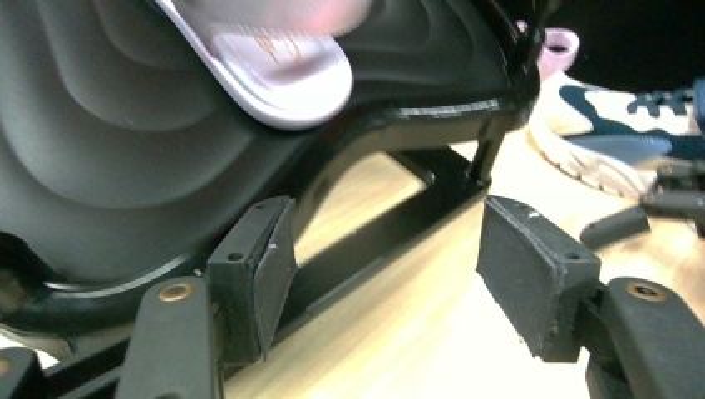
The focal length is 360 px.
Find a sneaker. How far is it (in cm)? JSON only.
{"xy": [607, 133], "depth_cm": 28.1}
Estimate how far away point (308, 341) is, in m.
0.20
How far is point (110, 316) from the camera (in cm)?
9.6
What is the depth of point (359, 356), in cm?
19.4
